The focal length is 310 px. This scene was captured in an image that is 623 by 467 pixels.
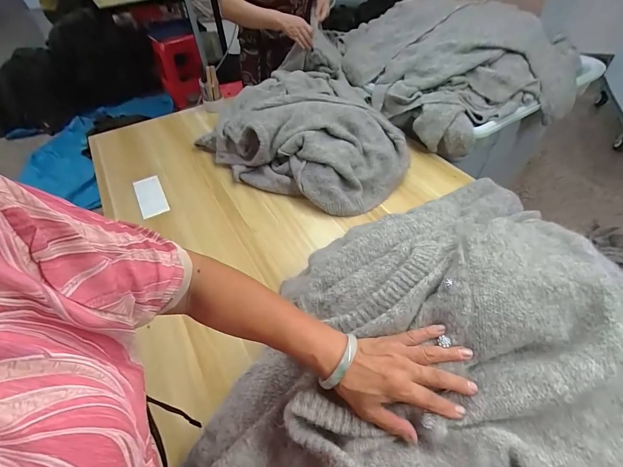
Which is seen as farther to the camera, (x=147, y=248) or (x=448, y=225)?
(x=448, y=225)

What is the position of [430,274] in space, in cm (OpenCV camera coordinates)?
(15.8, 5.5, 41.0)

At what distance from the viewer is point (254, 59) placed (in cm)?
119.9

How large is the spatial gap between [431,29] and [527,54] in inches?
12.51

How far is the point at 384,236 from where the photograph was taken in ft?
1.576

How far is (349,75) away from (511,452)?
124.3cm

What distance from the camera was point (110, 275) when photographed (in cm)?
24.3

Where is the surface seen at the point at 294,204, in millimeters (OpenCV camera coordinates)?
(-49, -83, 885)

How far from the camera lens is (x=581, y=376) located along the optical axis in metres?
0.315

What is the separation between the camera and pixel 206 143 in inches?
40.21

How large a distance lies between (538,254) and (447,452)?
0.879 feet

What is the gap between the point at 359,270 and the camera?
453 millimetres

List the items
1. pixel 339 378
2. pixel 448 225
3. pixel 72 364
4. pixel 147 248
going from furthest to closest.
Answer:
pixel 448 225 > pixel 339 378 > pixel 147 248 > pixel 72 364

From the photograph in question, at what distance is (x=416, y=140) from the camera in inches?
40.67

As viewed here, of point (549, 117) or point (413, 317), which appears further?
point (549, 117)

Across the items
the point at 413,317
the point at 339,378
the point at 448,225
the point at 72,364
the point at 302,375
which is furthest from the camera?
the point at 448,225

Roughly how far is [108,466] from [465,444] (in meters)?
0.334

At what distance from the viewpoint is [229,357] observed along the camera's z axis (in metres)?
0.605

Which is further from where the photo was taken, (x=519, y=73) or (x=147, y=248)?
(x=519, y=73)

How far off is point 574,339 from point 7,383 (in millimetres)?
517

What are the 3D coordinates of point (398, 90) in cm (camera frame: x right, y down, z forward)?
(28.5, -46.8, 100.7)

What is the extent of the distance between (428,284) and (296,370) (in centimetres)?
22.2

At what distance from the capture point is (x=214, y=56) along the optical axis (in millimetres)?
2471
